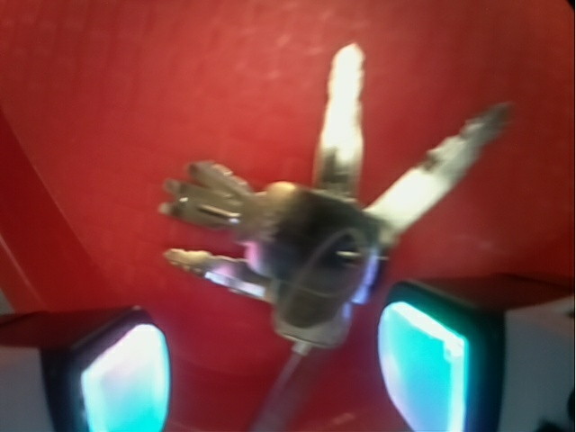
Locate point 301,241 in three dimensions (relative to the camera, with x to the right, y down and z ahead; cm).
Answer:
(0.7, 0.5, 7.1)

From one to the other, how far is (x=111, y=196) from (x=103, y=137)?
0.053 feet

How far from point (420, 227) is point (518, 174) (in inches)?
1.11

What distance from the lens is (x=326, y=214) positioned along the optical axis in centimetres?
7.0

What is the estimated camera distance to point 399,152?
0.07 metres

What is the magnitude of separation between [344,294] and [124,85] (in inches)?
3.04

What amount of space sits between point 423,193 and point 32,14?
11.5 centimetres

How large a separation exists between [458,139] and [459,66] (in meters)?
0.02

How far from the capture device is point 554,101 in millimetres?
65

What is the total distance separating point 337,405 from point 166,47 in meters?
0.11

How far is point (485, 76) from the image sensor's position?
0.07 meters

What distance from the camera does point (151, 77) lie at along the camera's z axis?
0.07 meters

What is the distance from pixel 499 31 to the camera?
63 mm

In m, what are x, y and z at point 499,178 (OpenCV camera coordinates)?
(0.057, -0.010, 0.071)

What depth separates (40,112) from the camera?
0.254 feet

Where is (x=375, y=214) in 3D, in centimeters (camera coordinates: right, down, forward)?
(2.5, -0.1, 7.3)

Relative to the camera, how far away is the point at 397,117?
7.0 centimetres

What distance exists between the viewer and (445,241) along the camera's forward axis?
2.94 inches
